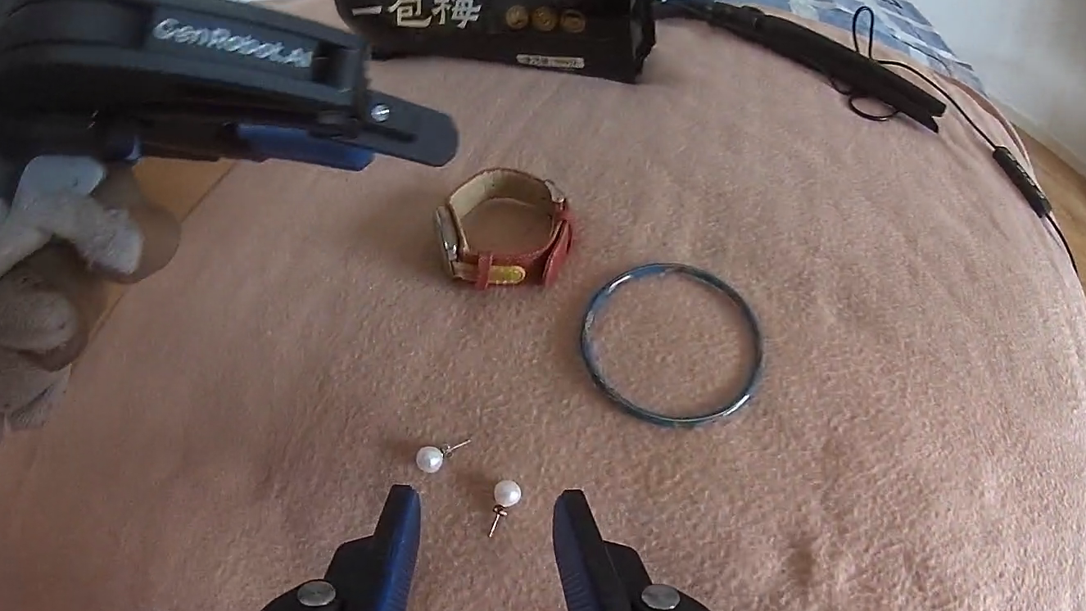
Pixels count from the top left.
[request] The watch at pixel 486,269 width (cm)?
[reply] 5.5 centimetres
